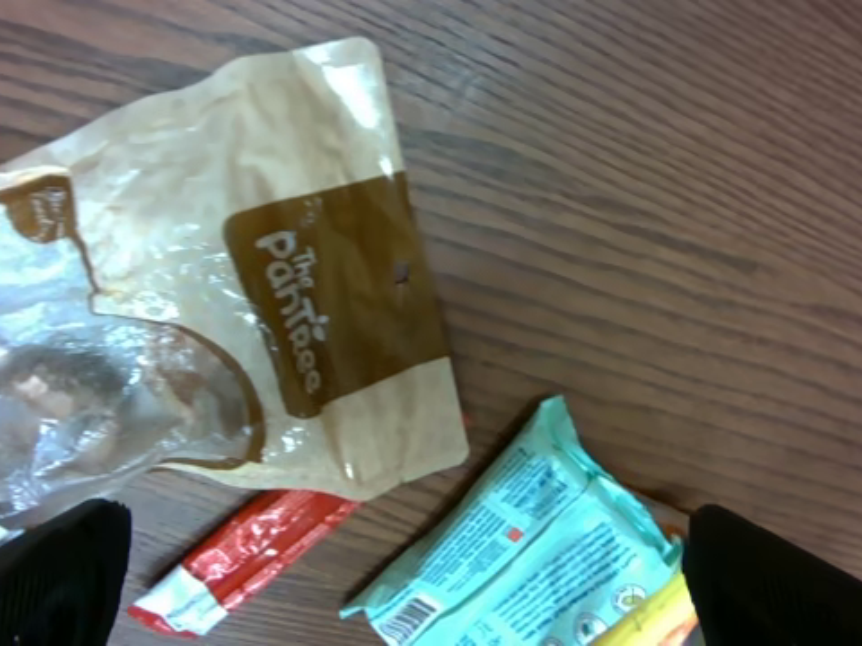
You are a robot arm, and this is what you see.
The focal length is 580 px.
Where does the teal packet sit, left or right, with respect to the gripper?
right
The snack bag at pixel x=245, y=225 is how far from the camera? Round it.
7 in
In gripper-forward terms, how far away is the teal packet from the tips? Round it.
4 in
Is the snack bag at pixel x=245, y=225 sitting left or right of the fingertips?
left
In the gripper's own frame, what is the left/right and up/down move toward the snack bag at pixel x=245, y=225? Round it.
2 in left, 1 in up
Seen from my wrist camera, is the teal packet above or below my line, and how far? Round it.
4 in down
